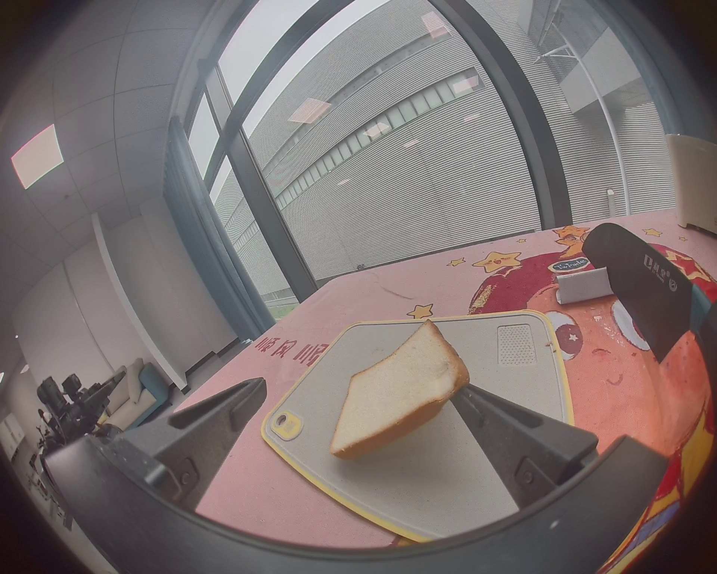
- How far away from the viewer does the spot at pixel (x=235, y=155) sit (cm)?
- Roughly 106.2 centimetres from the viewpoint.
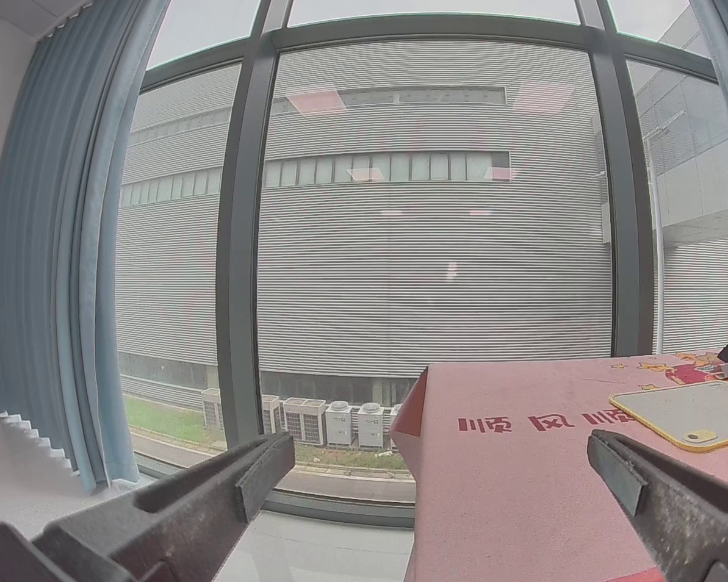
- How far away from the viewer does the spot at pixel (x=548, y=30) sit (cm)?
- Roughly 93.6 centimetres from the viewpoint.
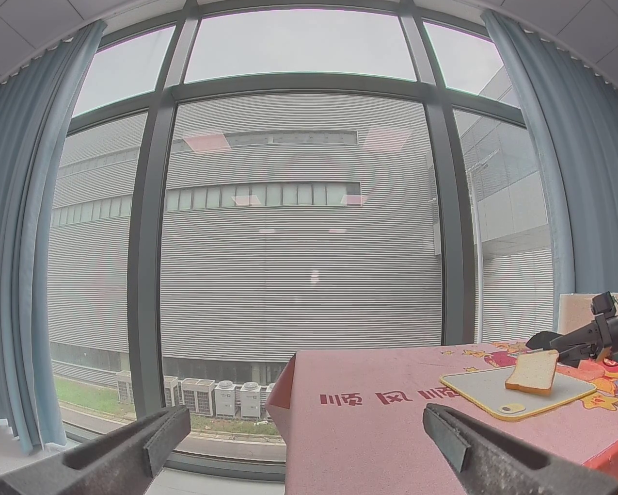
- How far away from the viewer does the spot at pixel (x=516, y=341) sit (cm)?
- Roughly 67.9 centimetres from the viewpoint.
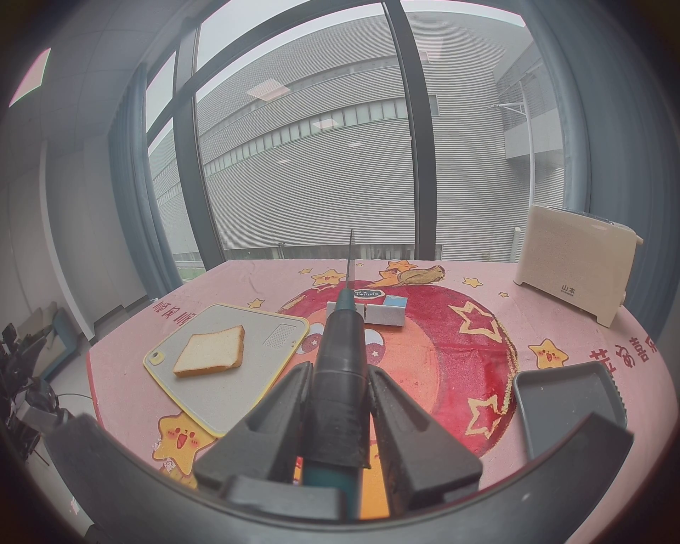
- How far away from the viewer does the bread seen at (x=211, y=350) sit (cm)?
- Roughly 21.5 centimetres from the viewpoint.
